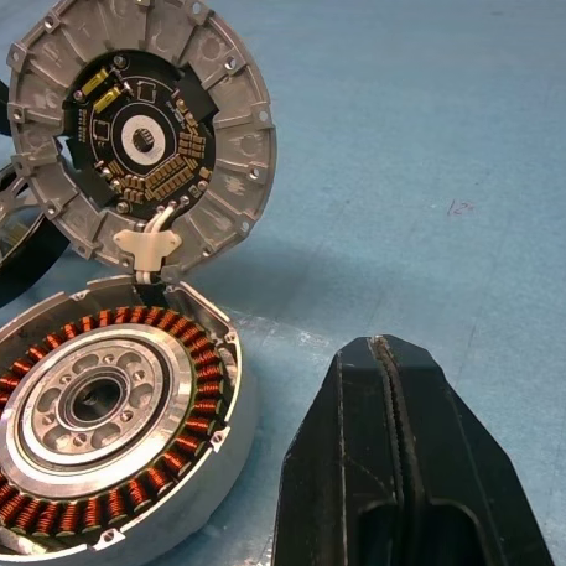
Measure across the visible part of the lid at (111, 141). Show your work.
Actual span ≈ 8.6 cm
Edge pixels: (14, 141), (275, 141)
Span in pixels = 275 − 14 = 261 px
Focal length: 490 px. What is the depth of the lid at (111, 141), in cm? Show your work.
Depth = focal length × actual span / span in pixels = 490 × 8.6 / 261 = 16.1 cm
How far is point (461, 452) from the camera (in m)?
0.065
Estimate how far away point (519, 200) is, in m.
0.220
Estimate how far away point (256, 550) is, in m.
0.144
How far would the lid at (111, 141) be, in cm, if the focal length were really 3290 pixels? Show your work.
Depth = focal length × actual span / span in pixels = 3290 × 8.6 / 261 = 108.4 cm
